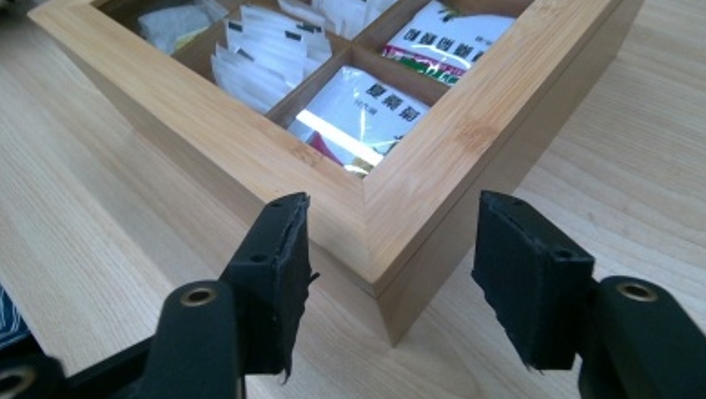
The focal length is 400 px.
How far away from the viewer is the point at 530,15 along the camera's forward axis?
0.474 ft

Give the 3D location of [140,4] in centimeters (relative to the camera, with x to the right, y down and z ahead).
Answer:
(-11.4, -10.5, 21.1)

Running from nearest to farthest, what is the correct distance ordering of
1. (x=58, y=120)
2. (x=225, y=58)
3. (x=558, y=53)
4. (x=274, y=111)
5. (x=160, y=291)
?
1. (x=558, y=53)
2. (x=274, y=111)
3. (x=225, y=58)
4. (x=160, y=291)
5. (x=58, y=120)

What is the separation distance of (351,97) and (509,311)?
110 millimetres

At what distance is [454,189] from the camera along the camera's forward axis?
114mm

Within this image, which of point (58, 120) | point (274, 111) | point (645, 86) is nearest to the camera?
point (274, 111)

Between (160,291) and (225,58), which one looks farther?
(160,291)

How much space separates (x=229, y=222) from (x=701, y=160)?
25.2 centimetres

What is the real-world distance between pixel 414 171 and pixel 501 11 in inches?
4.53

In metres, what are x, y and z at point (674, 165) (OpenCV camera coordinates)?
(0.166, -0.017, 0.199)

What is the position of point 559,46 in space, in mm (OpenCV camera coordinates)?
(72, -54, 135)

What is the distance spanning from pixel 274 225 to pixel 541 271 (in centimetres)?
5.2

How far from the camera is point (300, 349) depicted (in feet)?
0.60

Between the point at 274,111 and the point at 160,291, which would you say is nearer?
the point at 274,111

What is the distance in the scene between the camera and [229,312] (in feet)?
0.20

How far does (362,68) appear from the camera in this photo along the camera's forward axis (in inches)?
6.72

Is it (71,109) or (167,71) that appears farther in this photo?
(71,109)

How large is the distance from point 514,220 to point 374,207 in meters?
0.04

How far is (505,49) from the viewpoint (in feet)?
0.45

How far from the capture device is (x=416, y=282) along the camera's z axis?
139 mm

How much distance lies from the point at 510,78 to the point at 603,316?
91 mm

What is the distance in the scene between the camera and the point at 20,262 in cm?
23.0

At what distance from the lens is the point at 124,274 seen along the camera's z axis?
0.21m
